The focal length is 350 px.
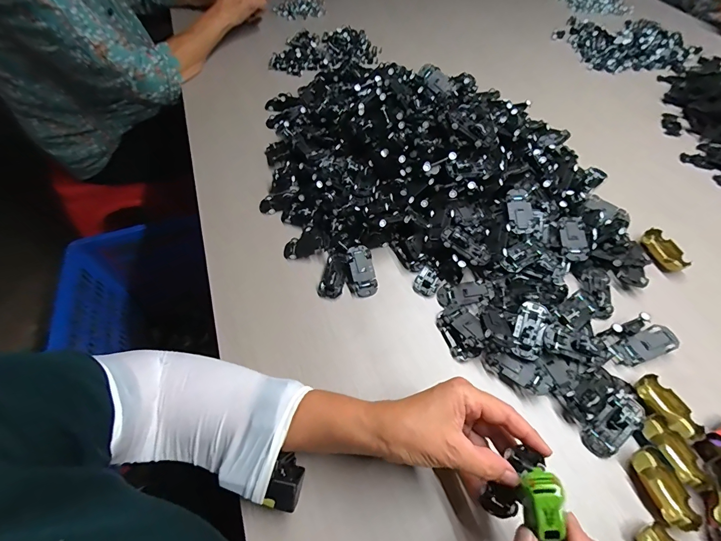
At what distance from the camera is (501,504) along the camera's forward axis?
293mm

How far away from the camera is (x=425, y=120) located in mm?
481

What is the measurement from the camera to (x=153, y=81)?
78.4 centimetres

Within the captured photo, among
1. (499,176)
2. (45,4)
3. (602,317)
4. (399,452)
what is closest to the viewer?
(399,452)

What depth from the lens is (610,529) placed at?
0.31 m

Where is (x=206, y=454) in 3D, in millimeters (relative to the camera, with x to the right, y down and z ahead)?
(-138, 165, 317)

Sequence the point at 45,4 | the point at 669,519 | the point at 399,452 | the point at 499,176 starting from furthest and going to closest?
the point at 45,4
the point at 499,176
the point at 669,519
the point at 399,452

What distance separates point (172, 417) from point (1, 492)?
153 mm

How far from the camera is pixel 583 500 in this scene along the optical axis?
1.089 ft

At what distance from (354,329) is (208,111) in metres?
0.86

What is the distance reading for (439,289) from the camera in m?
0.44

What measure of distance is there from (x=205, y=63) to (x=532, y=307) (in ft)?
2.95

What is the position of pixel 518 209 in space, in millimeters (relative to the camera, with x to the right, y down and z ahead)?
(204, -79, 455)

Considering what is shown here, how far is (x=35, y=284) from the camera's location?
1.24 metres

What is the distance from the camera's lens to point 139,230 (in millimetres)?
1002

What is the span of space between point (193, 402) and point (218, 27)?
2.863ft

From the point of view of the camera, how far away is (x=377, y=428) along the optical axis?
0.28 meters

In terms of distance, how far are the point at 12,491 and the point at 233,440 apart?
0.504ft

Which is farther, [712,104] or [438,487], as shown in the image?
[712,104]

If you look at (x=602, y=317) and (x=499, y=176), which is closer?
(x=602, y=317)

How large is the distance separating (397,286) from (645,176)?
0.46m

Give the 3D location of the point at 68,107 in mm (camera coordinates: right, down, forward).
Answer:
(-728, -407, 883)

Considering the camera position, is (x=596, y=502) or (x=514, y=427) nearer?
(x=514, y=427)
